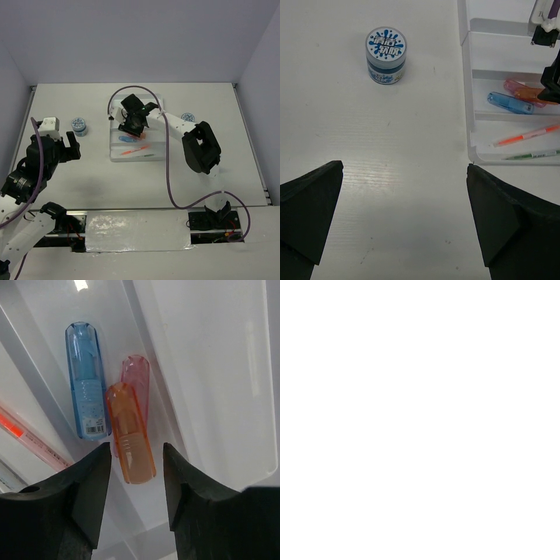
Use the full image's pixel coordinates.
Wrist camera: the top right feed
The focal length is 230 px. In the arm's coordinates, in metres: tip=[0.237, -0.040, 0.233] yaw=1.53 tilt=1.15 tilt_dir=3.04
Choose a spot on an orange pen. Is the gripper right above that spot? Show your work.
Orange pen: at (529, 134)
Spot straight below the gripper: (390, 188)
Gap right in the picture ≈ 0.242 m
Gap up in the picture ≈ 0.099 m
Picture right, in the arm's axes = (cos(yaw), sin(yaw)) = (cos(1.53), sin(1.53)) = (0.041, 0.999)
Picture up, in the arm's axes = (-sin(yaw), cos(yaw)) = (-0.999, 0.041)
Move = gap right × picture right + gap up × picture up = 0.242 × (0.041, 0.999) + 0.099 × (-0.999, 0.041) = (-0.089, 0.246) m
Goal = tip + move = (0.237, -0.040) + (-0.089, 0.246) = (0.148, 0.206) m
Length of the move = √((-0.089)² + 0.246²) = 0.262 m
Lined up (within 0.02 m)? 0.262 ≥ 0.02, so no
